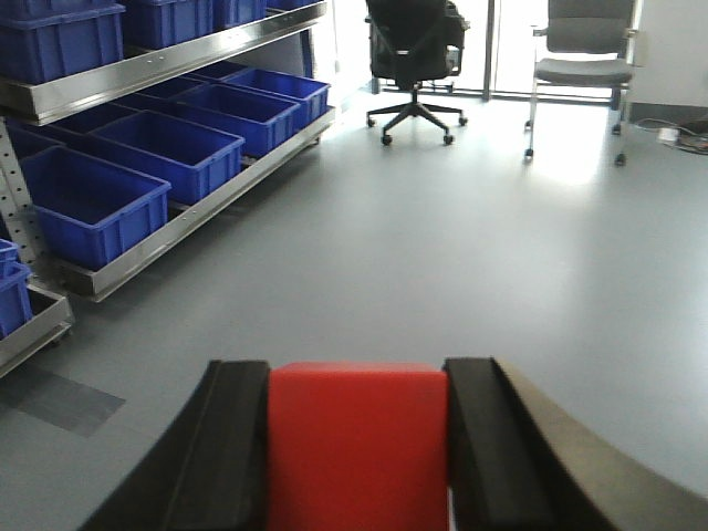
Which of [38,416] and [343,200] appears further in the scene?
[343,200]

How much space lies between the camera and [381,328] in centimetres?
171.2

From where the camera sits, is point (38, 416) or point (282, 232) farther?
point (282, 232)

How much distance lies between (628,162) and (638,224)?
70.2cm

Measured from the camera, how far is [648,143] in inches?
118.73

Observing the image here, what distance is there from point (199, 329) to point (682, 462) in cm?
134.4

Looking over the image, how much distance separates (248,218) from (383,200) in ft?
2.03

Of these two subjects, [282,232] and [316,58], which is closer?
[282,232]

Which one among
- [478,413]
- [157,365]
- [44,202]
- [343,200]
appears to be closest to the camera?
[478,413]

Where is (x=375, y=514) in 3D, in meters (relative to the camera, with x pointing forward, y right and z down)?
(0.096, 0.004, 0.047)

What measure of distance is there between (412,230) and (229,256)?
2.445ft

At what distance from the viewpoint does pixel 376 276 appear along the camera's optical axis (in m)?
1.97

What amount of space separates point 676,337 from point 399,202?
4.069 ft

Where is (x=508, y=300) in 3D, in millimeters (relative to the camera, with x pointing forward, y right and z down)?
(1814, 510, 176)

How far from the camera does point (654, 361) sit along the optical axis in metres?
1.53

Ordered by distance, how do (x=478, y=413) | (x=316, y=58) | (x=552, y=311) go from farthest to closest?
(x=316, y=58), (x=552, y=311), (x=478, y=413)

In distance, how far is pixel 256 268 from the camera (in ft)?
6.75

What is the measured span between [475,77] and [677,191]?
1.79 metres

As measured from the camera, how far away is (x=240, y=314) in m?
1.80

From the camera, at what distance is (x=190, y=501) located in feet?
0.25

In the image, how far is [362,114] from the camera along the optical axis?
12.157 feet

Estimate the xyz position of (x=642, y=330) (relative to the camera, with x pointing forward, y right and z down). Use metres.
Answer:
(1.656, 0.864, 0.250)

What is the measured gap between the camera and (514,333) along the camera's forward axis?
1.67 metres
